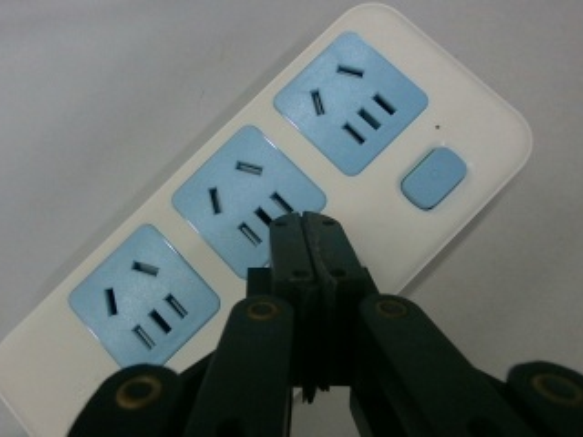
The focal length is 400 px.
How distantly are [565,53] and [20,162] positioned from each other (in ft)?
0.699

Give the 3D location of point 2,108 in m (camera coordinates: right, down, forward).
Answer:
(-0.119, -0.045, 0.155)

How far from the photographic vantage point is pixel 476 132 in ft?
0.384

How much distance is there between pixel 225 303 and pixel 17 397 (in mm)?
67

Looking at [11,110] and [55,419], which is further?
[11,110]

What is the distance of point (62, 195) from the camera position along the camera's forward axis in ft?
0.487

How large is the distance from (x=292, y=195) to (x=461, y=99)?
0.057m

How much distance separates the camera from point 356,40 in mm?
122

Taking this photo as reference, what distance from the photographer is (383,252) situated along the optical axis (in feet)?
0.371

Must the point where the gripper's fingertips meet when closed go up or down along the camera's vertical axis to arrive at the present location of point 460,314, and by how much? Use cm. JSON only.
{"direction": "down", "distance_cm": 2.5}

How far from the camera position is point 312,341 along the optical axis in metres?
0.072

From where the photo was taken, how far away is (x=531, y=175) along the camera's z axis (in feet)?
0.474

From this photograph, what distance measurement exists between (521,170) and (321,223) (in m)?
0.093

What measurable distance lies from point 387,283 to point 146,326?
0.070 metres

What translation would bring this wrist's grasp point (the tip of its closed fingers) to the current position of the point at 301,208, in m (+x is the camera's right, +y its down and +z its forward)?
(0.000, -0.010, 0.001)

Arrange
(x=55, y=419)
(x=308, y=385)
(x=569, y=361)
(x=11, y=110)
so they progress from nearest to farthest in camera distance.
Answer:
(x=308, y=385) → (x=55, y=419) → (x=569, y=361) → (x=11, y=110)

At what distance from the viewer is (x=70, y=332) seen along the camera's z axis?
0.112m

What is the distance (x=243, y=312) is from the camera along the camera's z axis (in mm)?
67

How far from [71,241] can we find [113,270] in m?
0.044

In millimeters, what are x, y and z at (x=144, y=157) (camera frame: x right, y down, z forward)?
(-57, -24, 150)

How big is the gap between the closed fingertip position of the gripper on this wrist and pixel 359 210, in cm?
1.9

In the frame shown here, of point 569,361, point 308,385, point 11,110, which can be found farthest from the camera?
point 11,110

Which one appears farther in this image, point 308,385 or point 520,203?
point 520,203

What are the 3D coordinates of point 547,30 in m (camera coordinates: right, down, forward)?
(0.096, -0.071, 0.153)

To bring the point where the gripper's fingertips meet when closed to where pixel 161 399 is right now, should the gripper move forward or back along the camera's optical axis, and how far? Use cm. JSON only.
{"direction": "back", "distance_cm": 6.3}

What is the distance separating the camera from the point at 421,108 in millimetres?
118
